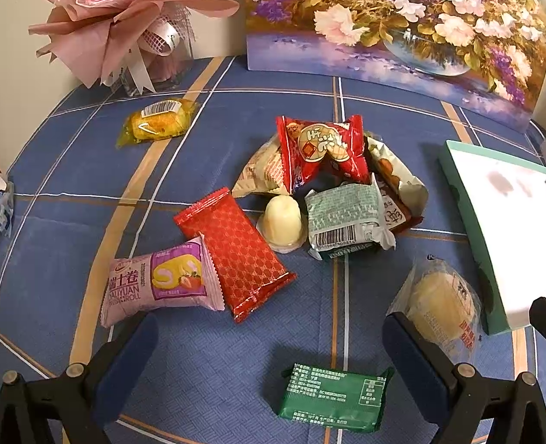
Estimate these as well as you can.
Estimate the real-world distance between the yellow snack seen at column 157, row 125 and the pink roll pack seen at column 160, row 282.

approximately 22.5 cm

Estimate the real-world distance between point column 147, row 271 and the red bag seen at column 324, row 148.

approximately 17.6 cm

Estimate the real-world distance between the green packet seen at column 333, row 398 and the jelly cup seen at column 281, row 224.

approximately 14.5 cm

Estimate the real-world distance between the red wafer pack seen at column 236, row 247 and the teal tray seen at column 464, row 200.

approximately 25.7 cm

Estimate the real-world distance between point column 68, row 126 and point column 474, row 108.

approximately 81.4 cm

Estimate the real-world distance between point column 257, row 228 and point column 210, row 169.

approximately 10.0 cm

